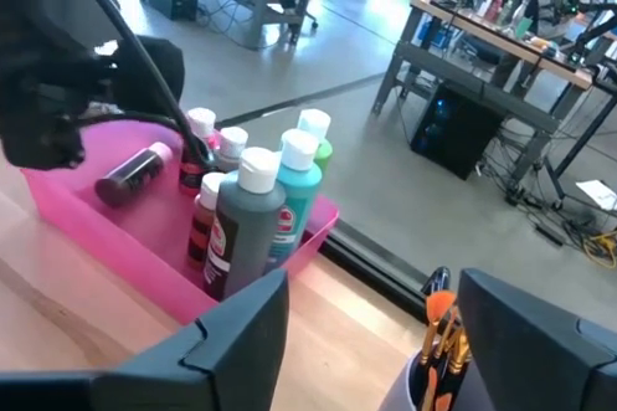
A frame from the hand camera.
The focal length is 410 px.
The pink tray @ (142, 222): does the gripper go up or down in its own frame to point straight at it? In the end effector's frame, the vertical direction toward the pink tray @ (142, 222) is down.
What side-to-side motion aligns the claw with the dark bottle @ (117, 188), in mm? 243 millimetres to the left or so.
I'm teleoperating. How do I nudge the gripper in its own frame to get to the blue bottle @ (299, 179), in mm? Move 48 millimetres to the left, 29 millimetres down and 223 millimetres forward.
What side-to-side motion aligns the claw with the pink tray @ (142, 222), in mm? 223 millimetres to the left or so.
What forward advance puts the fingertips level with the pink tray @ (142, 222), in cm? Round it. That'd be 30 centimetres.
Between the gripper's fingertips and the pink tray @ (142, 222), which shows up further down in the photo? The gripper's fingertips are further down in the photo.
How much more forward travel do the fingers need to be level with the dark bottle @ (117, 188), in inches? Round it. 12 inches along the approach axis.
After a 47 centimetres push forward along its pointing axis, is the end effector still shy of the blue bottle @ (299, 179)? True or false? false
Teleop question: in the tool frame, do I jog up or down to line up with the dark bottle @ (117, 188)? For pointing at the dark bottle @ (117, 188), the required vertical shift in the gripper's own frame is down.
